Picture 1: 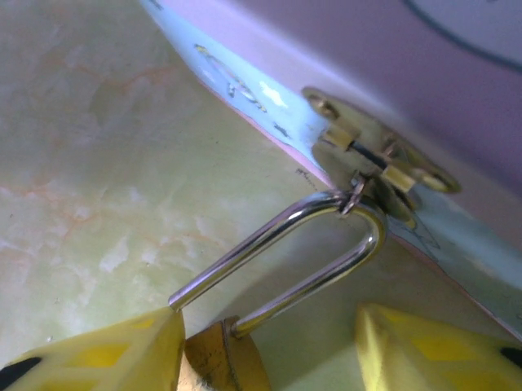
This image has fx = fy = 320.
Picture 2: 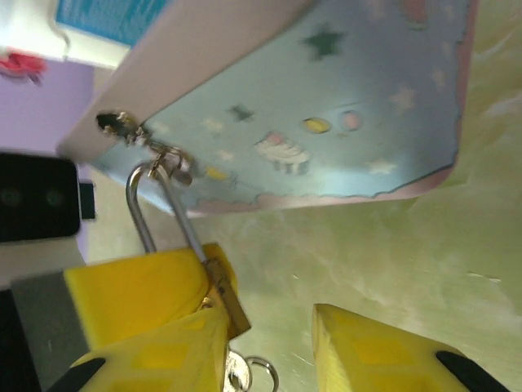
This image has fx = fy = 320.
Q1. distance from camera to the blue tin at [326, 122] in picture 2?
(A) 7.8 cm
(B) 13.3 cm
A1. (A) 7.8 cm

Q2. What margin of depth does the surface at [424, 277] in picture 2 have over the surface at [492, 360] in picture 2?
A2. 2.1 cm

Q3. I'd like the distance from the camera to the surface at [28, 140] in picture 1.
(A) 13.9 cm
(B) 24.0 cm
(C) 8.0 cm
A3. (A) 13.9 cm

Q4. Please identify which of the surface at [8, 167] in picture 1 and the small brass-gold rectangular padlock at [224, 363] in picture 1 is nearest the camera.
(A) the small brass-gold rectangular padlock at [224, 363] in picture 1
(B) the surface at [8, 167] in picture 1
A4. (A) the small brass-gold rectangular padlock at [224, 363] in picture 1

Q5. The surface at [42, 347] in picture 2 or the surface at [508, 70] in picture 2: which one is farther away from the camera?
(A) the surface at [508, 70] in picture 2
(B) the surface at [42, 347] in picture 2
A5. (A) the surface at [508, 70] in picture 2

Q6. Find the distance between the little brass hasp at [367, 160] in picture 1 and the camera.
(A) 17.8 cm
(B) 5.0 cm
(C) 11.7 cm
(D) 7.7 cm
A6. (B) 5.0 cm

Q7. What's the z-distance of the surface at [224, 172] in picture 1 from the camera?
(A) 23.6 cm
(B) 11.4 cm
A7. (B) 11.4 cm

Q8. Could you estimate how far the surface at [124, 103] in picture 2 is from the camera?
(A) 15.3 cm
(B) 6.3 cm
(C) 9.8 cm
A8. (C) 9.8 cm

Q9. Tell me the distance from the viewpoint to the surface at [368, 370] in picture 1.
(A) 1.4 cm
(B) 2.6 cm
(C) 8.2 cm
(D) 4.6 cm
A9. (C) 8.2 cm

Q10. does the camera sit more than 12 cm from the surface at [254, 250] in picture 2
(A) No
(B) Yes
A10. (B) Yes

